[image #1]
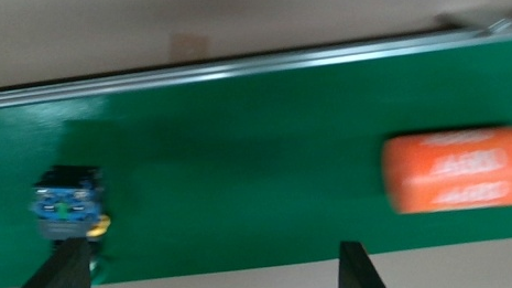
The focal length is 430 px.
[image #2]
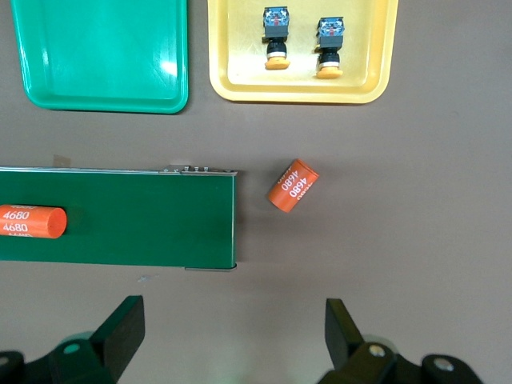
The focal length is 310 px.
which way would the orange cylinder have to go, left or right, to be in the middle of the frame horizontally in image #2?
right
